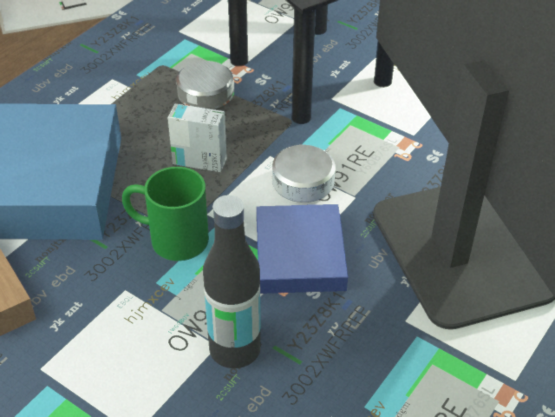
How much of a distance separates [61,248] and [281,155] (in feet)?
1.032

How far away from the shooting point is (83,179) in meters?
1.146

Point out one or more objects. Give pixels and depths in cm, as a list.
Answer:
- can (303,173): 119.9 cm
- monitor (479,155): 98.7 cm

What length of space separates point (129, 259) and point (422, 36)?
45.8cm

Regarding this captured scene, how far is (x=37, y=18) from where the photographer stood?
3.038m

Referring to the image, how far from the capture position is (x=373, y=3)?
1.549 meters

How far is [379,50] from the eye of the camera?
4.411ft

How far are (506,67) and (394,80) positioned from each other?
1.560 feet

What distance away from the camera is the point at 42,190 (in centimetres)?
113.1

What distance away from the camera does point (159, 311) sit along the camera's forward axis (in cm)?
107.9

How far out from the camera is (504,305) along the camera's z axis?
42.37 inches

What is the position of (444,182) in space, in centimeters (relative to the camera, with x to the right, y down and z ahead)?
(19.9, -3.2, 107.6)

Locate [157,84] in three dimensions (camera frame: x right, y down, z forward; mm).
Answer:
(-184, -190, 1386)

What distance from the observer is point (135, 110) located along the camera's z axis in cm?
134.2

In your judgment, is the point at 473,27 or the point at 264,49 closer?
the point at 473,27

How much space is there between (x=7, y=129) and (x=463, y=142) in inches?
23.93

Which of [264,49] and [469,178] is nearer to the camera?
[469,178]

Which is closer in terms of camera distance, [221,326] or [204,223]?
[221,326]
